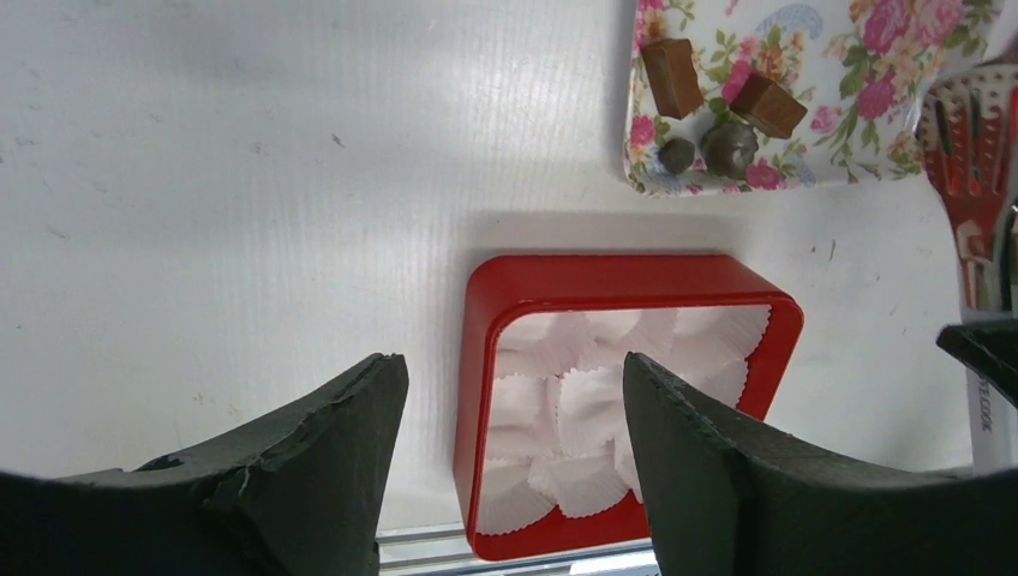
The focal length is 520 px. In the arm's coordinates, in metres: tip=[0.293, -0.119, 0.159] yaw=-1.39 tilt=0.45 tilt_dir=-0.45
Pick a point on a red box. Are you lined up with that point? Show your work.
Red box: pixel (521, 285)
Where the gripper would land: (439, 198)
Offset right in the picture: about 0.033 m
Offset up in the picture: about -0.036 m
Picture right, in the arm's axes = (cos(yaw), sin(yaw)) = (cos(-1.39), sin(-1.39)) = (0.180, -0.984)
Picture up, in the arm's axes = (-sin(yaw), cos(yaw)) = (0.984, 0.180)
Move = offset right * picture right + offset up * picture up = 0.033 * (0.180, -0.984) + (-0.036) * (0.984, 0.180) = (-0.029, -0.039) m
New position = tip + move = (0.293, -0.119) + (-0.029, -0.039) = (0.264, -0.158) m
Length of the move = sqrt((-0.029)^2 + (-0.039)^2) = 0.049 m
Lined up (within 0.02 m)? 0.049 >= 0.02, so no
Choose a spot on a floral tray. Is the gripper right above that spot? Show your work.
Floral tray: pixel (857, 54)
Where the gripper would land: (439, 198)
Offset right in the picture: about 0.232 m
Offset up in the picture: about 0.064 m
Picture right, in the arm's axes = (cos(yaw), sin(yaw)) = (cos(-1.39), sin(-1.39)) = (0.180, -0.984)
Picture up, in the arm's axes = (-sin(yaw), cos(yaw)) = (0.984, 0.180)
Move = offset right * picture right + offset up * picture up = 0.232 * (0.180, -0.984) + 0.064 * (0.984, 0.180) = (0.105, -0.217) m
New position = tip + move = (0.293, -0.119) + (0.105, -0.217) = (0.398, -0.336) m
Length of the move = sqrt(0.105^2 + (-0.217)^2) = 0.241 m
Lined up (within 0.02 m)? 0.241 >= 0.02, so no
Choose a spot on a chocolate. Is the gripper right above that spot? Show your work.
Chocolate: pixel (669, 66)
Where the gripper would land: (439, 198)
Offset right in the picture: about 0.106 m
Offset up in the picture: about 0.063 m
Picture right, in the arm's axes = (cos(yaw), sin(yaw)) = (cos(-1.39), sin(-1.39)) = (0.180, -0.984)
Picture up, in the arm's axes = (-sin(yaw), cos(yaw)) = (0.984, 0.180)
Move = offset right * picture right + offset up * picture up = 0.106 * (0.180, -0.984) + 0.063 * (0.984, 0.180) = (0.081, -0.093) m
New position = tip + move = (0.293, -0.119) + (0.081, -0.093) = (0.374, -0.212) m
Length of the move = sqrt(0.081^2 + (-0.093)^2) = 0.123 m
Lined up (within 0.02 m)? 0.123 >= 0.02, so no
